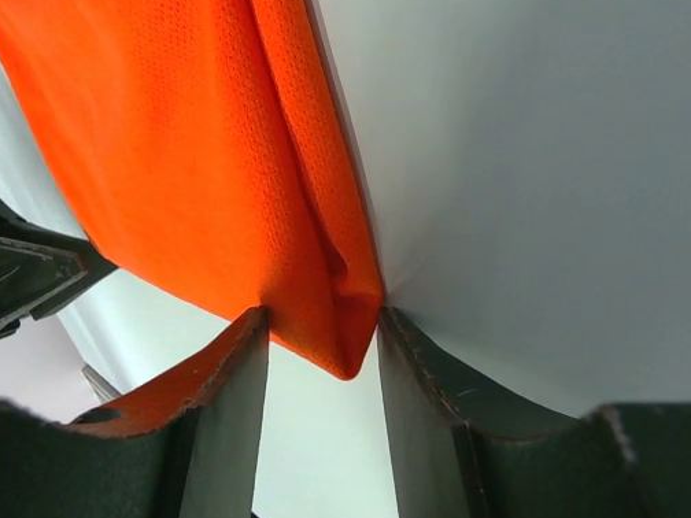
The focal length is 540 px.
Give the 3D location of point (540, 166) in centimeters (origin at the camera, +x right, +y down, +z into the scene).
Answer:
(3.9, -1.8, 10.8)

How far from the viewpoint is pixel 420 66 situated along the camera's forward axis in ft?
0.380

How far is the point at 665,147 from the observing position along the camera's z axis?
0.090 meters

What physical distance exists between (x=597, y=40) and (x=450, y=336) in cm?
8.6

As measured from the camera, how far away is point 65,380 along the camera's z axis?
82.5 centimetres

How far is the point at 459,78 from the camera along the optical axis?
0.362ft

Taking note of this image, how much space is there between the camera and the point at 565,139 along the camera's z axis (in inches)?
3.98

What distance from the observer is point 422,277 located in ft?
0.484

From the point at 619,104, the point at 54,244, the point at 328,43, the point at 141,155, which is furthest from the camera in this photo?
the point at 54,244

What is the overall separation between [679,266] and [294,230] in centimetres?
10.0

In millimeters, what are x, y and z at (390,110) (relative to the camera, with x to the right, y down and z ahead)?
(10, -36, 128)

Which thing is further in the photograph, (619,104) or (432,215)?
(432,215)

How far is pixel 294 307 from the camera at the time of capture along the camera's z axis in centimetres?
16.9

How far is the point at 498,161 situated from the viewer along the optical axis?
11.4 cm

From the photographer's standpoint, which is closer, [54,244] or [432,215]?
[432,215]

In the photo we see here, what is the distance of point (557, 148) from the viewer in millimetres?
103

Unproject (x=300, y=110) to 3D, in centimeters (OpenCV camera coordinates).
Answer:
(-1.2, -3.9, 14.1)

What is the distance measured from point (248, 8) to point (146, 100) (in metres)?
0.069

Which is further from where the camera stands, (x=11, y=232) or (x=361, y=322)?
(x=11, y=232)

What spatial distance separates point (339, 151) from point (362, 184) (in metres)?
0.012

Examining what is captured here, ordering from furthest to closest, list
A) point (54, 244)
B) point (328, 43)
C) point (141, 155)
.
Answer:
point (54, 244)
point (141, 155)
point (328, 43)

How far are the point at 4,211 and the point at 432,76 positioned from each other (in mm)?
313

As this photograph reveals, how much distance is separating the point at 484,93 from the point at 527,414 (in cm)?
6.3
